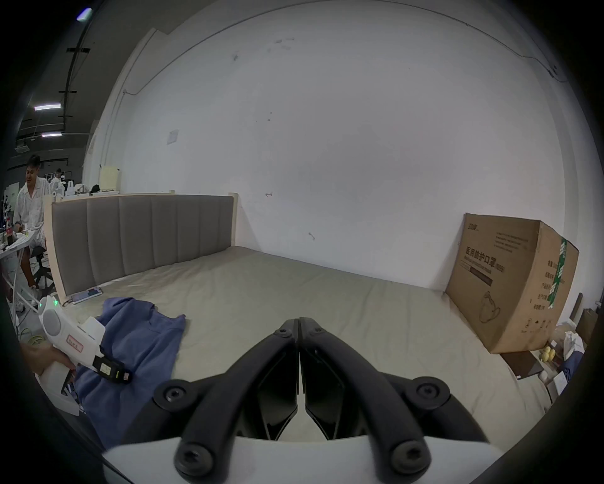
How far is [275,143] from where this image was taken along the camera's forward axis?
1.072m

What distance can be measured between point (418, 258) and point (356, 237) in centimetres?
40.3

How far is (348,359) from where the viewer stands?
6.3 centimetres

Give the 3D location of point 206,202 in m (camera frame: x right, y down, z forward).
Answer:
(-0.570, -0.238, 0.956)

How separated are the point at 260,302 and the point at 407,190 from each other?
3.072 feet

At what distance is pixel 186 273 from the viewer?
71.0 centimetres

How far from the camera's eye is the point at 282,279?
2.727 ft

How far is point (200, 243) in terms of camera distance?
95.8cm

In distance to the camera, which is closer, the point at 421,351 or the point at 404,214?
the point at 421,351

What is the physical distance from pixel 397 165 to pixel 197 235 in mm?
1215

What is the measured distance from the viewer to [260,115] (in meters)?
1.067

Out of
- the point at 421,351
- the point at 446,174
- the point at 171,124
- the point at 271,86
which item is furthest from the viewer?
the point at 171,124

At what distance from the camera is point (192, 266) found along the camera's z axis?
2.609 feet

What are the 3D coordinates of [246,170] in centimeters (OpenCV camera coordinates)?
(-39.8, -51.6, 117.4)

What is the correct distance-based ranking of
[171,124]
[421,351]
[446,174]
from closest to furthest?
1. [421,351]
2. [446,174]
3. [171,124]

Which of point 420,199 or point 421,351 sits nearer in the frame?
point 421,351

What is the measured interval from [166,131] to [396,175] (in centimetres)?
239.0

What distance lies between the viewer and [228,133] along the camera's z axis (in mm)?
1174

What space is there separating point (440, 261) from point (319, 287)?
0.760 m

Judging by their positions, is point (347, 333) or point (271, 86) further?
point (271, 86)

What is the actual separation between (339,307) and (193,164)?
64.36 inches

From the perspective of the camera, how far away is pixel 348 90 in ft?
2.789

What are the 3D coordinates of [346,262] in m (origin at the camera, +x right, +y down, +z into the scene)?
(0.267, 0.121, 1.056)
